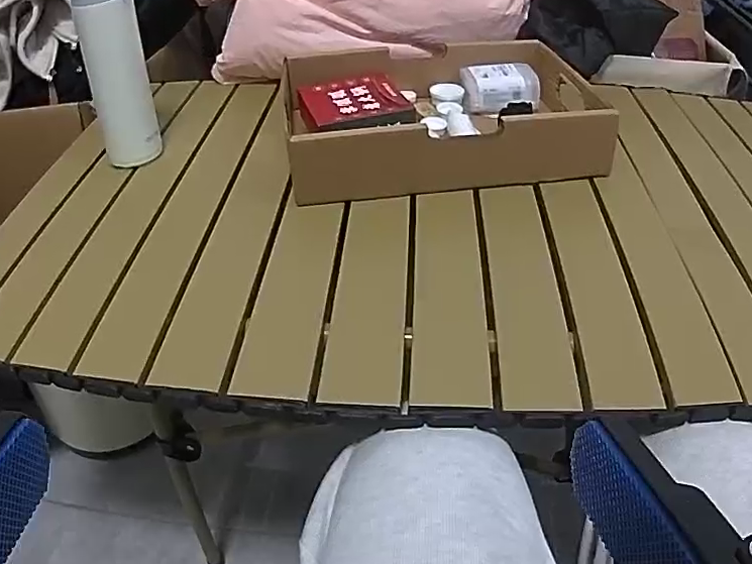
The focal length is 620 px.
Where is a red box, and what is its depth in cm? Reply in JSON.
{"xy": [349, 99], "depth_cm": 65.7}
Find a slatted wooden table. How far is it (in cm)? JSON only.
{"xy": [514, 291], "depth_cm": 44.5}
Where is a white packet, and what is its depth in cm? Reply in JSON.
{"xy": [500, 83], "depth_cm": 65.0}
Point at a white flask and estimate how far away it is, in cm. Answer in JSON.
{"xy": [115, 49], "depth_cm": 57.7}
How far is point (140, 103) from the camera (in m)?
0.623
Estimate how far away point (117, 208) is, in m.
0.586
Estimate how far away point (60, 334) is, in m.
0.446
